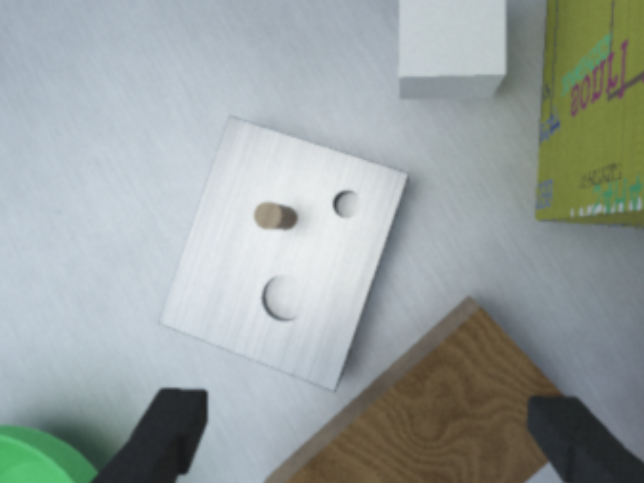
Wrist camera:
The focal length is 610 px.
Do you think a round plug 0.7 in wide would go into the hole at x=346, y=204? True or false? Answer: False.
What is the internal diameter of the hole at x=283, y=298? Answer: 0.7 in.
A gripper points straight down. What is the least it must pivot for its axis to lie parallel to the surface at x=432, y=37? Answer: 90 degrees.
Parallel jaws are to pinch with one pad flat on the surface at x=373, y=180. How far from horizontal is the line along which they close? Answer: 90 degrees.
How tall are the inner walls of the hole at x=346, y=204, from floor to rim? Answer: 0.6 in.
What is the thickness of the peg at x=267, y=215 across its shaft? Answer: 0.4 in.
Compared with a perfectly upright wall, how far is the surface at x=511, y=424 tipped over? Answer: 59 degrees.
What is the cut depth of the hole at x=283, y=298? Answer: 0.3 in.
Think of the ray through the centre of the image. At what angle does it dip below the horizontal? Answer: 82 degrees.
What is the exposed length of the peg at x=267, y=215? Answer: 1.1 in.
